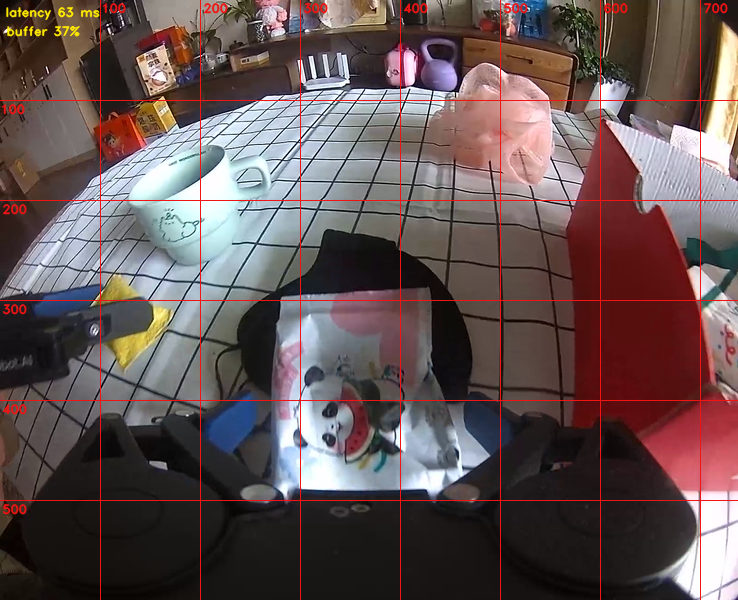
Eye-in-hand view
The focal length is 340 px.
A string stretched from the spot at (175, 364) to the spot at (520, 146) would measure thirty-three centimetres.
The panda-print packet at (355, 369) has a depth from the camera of thirteen centimetres.
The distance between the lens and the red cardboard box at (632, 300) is twelve centimetres.
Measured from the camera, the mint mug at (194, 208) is twenty-one centimetres away.
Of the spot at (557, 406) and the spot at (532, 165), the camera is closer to the spot at (557, 406).
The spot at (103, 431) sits seven centimetres from the camera.
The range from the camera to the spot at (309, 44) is one hundred thirty-three centimetres.
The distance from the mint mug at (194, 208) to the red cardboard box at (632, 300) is twenty-seven centimetres.
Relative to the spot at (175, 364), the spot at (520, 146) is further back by six centimetres.
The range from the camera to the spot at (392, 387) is thirteen centimetres.
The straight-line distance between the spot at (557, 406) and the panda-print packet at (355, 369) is twelve centimetres.
